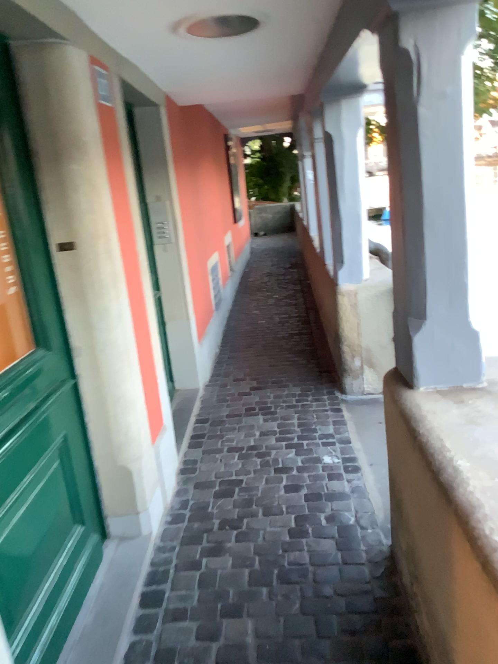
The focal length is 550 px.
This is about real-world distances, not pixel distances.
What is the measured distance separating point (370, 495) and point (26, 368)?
5.35 ft

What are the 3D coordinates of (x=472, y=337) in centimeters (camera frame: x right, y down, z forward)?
(69, 4, 168)

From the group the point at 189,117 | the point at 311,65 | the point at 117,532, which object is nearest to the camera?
the point at 117,532

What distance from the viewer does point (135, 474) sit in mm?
2283

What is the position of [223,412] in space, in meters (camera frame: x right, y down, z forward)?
(-0.16, 0.57, 3.60)

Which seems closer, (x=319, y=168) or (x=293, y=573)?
(x=293, y=573)

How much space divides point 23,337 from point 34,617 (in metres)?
1.06

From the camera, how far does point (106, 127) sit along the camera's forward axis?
224 cm

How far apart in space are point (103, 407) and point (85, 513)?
41 cm

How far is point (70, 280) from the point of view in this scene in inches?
80.8

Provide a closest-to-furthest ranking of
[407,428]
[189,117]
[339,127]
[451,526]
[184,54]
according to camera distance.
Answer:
[451,526] → [407,428] → [184,54] → [339,127] → [189,117]

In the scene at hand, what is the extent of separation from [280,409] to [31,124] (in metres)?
2.28

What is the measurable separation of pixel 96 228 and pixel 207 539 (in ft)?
4.40

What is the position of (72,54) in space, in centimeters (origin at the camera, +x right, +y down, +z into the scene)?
(-60, -93, 189)

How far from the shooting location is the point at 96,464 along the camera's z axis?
2.24m

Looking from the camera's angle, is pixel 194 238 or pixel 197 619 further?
pixel 194 238

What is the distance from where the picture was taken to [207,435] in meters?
3.28

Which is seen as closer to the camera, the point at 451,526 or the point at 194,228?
the point at 451,526

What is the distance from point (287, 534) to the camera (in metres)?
2.28

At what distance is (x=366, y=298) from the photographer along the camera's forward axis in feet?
11.8

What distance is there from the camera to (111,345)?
7.16ft

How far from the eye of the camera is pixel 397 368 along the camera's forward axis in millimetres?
1802

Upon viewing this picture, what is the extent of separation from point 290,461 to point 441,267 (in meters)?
1.56
